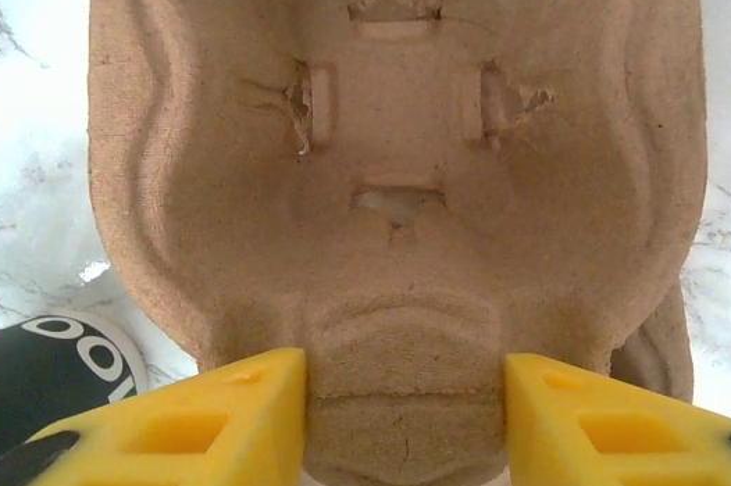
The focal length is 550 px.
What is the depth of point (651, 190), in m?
0.09
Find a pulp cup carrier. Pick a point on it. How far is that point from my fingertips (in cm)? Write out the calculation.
Where the fingertips would meet: pixel (405, 374), depth ≈ 9.3 cm
Pulp cup carrier: pixel (405, 106), depth ≈ 13.9 cm
Ahead = object depth - fingertip depth = 13.9 - 9.3 = 4.6 cm
Right of the fingertips ≈ 0.0 cm
Down from the fingertips ≈ -5.1 cm
Straight-line distance = √(ahead² + right² + down²) = √(4.6² + 0.0² + (-5.1)²) = 6.9 cm
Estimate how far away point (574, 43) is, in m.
0.10
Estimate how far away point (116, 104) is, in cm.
8.6
